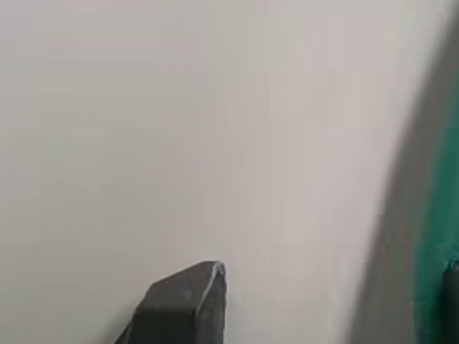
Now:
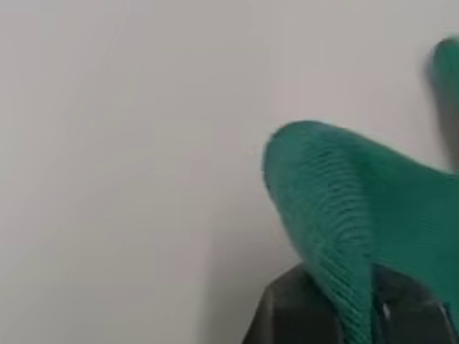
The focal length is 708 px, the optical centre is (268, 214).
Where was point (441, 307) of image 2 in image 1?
on the gripper
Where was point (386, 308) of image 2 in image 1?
on the gripper
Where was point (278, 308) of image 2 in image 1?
on the gripper
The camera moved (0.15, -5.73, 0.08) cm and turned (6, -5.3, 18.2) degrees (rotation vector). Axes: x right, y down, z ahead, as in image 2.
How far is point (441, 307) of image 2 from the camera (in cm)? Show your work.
Match in image 1: it moves with the camera, so can't triangulate
Depth by eye: about 7.3 cm
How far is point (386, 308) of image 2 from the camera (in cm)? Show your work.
Match in image 1: it moves with the camera, so can't triangulate
Depth by eye: about 7.2 cm
